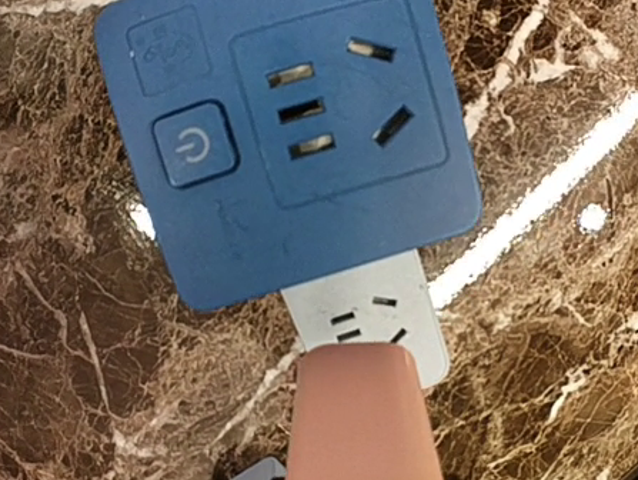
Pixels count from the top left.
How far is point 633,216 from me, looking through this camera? 17.7 centimeters.
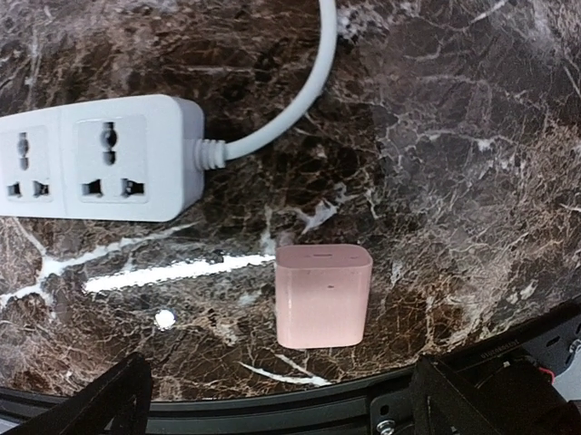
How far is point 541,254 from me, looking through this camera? 15.4 centimeters.
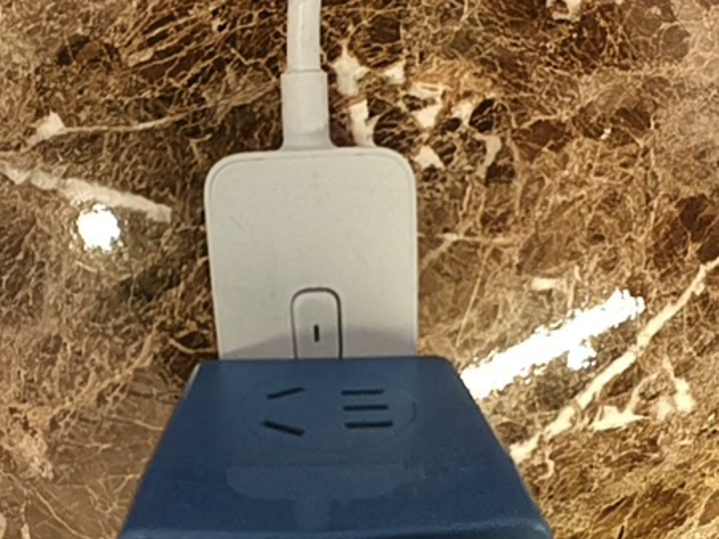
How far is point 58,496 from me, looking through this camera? 14.8 centimeters.
